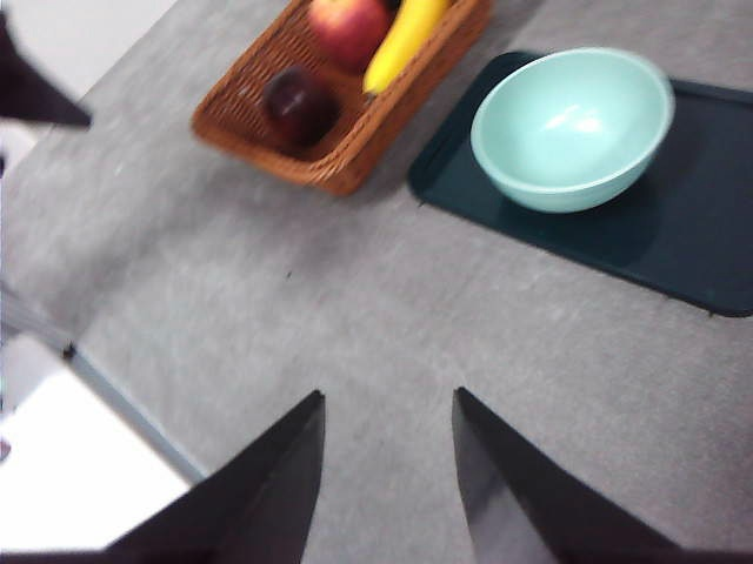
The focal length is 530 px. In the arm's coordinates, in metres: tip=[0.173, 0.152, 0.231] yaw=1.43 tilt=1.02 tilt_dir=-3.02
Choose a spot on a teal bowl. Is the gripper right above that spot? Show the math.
Teal bowl: at (573, 126)
Spot straight below the gripper: (537, 541)
Gap right in the image ≈ 0.071 m
Gap up in the image ≈ 0.273 m
Image right, in the arm's axes = (cos(yaw), sin(yaw)) = (cos(1.43), sin(1.43)) = (0.140, 0.990)
Image up, in the arm's axes = (-sin(yaw), cos(yaw)) = (-0.990, 0.140)
Move = gap right × image right + gap up × image up = 0.071 × (0.140, 0.990) + 0.273 × (-0.990, 0.140) = (-0.260, 0.109) m
Target = tip + move = (0.173, 0.152) + (-0.260, 0.109) = (-0.087, 0.261) m
Length of the move = √((-0.260)² + 0.109²) = 0.282 m
Lined up (within 0.02 m)? 0.282 ≥ 0.02, so no
